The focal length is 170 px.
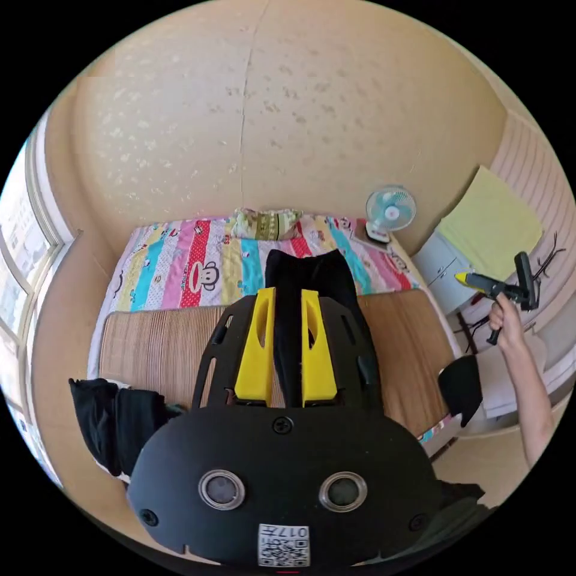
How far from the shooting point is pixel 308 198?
1242mm

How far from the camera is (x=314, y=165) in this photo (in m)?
1.017

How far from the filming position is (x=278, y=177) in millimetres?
1068

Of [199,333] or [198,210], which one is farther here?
[198,210]

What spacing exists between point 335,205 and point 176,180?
1.321 metres

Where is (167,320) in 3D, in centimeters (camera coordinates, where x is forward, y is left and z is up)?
(71.2, 62.2, -12.6)

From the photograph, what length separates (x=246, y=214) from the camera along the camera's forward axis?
1.034 metres

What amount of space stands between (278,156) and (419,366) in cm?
160.8

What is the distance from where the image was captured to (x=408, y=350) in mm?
800

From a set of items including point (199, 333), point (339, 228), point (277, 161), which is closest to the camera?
point (199, 333)

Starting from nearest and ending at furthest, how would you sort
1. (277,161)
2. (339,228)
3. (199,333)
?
1. (199,333)
2. (277,161)
3. (339,228)

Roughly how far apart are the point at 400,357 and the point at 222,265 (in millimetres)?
1152

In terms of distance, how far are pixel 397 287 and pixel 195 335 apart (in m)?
1.270

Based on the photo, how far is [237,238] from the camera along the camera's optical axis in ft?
3.614

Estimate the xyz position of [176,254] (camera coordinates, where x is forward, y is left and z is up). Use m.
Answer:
(0.973, 0.782, 0.279)

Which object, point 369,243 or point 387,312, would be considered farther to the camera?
point 369,243

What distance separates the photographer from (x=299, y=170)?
1.041 meters

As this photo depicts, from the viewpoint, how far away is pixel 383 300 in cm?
98.0

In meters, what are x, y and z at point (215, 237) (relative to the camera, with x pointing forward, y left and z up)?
(1.092, 0.535, 0.412)

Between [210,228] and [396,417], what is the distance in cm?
166.8

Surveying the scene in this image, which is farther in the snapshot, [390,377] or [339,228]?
[339,228]

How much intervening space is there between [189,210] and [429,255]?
2718mm

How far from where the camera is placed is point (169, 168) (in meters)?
0.816
